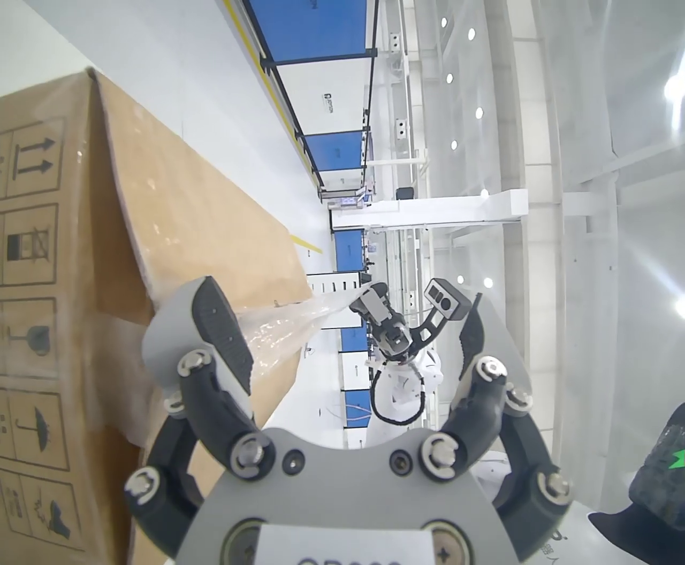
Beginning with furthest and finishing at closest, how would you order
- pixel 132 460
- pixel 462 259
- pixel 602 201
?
pixel 462 259 → pixel 602 201 → pixel 132 460

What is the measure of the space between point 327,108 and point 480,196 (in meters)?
4.98

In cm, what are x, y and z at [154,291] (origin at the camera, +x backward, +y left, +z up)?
(-10.7, 8.3, -0.4)

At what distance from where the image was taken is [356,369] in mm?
7239

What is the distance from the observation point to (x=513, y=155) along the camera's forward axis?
6176 millimetres

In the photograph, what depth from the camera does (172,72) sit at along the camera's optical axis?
119.6 centimetres

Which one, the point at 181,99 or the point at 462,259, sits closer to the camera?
the point at 181,99

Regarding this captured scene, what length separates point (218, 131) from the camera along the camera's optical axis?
1659 mm

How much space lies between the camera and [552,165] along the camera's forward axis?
558.5 cm

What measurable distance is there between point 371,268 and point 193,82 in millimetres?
7049

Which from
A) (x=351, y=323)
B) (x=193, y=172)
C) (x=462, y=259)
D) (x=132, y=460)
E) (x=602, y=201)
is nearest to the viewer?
(x=132, y=460)

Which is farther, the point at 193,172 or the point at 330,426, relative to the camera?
the point at 330,426

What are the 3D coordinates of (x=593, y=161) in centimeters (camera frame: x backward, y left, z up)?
(-446.8, -459.4, 229.8)

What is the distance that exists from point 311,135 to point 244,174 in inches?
91.70

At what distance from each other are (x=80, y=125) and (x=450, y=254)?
8.54 meters

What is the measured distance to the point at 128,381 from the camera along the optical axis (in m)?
0.11

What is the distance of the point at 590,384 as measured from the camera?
470.8 cm

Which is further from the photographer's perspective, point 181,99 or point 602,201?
point 602,201

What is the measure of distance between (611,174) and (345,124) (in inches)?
187.03

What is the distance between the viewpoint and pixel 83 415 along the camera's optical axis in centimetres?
9.3

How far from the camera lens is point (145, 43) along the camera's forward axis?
3.321 feet

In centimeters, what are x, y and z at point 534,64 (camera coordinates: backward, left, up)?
(-533.0, -421.9, 498.7)

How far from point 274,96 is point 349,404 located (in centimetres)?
692.6
